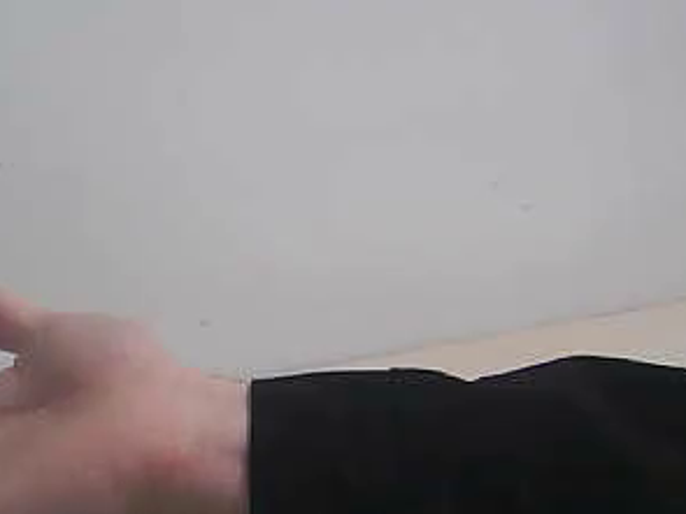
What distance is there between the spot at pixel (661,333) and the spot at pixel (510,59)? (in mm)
That's roughly 180 mm.

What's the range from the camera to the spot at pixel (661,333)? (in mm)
Estimated at 653 mm.

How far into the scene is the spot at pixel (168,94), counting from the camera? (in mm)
621 mm from the camera.

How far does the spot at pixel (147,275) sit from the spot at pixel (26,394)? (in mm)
About 328 mm apart.

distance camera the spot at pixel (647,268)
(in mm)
I'd say 682 mm.

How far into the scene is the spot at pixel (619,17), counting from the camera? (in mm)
The spot at pixel (619,17) sits about 619 mm away.

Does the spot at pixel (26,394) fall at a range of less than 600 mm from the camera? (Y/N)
Y

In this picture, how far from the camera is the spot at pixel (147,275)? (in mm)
I'd say 664 mm.

